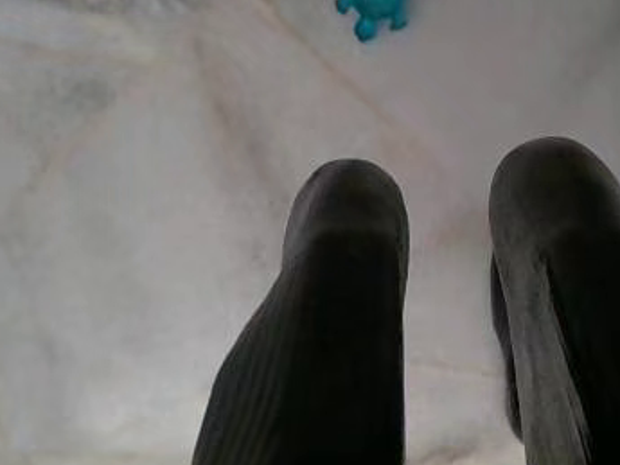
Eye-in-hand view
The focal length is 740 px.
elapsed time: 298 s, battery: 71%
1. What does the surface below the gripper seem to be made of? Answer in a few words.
Polished stone, like marble
2. How long would a straight line from point (549, 158) to point (358, 85) be in millimetres?
That's roughly 586 mm.
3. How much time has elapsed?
The elapsed time is 298 seconds.
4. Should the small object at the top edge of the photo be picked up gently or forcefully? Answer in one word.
Gently
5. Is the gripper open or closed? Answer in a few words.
It is open
